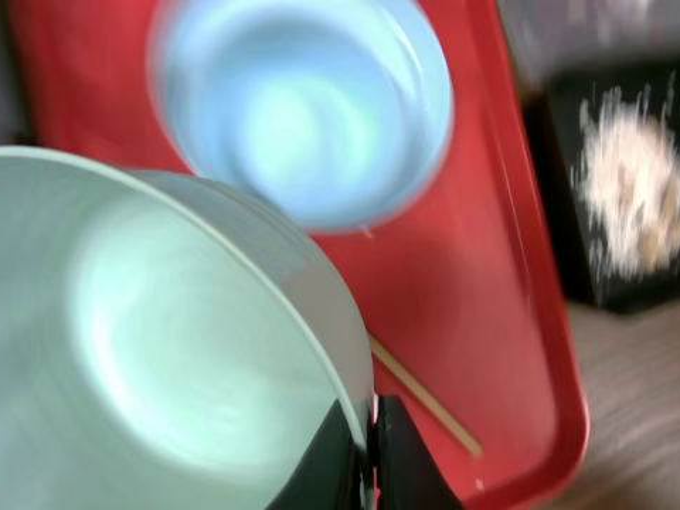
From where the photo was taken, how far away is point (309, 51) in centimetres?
30.4

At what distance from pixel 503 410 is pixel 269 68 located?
282 millimetres

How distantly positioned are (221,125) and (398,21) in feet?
0.453

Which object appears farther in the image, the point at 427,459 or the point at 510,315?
the point at 510,315

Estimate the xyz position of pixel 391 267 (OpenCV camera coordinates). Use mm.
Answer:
(35, 8, 310)

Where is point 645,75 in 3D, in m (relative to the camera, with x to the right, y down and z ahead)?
(0.253, -0.149, 0.361)

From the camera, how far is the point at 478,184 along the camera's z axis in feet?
1.076

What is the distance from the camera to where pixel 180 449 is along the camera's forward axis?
12.9 cm

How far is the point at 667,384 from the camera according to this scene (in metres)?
0.353

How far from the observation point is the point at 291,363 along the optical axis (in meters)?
0.118

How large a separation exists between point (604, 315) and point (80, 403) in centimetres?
35.3

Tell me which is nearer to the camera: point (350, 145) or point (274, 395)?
point (274, 395)

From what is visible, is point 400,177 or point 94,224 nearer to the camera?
point 94,224

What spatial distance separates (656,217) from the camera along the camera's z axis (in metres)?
0.352

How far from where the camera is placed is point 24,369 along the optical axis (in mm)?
120

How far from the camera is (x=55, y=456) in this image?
121 millimetres

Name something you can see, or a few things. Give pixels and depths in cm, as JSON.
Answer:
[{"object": "pale green bowl", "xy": [132, 356], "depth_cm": 12.5}]
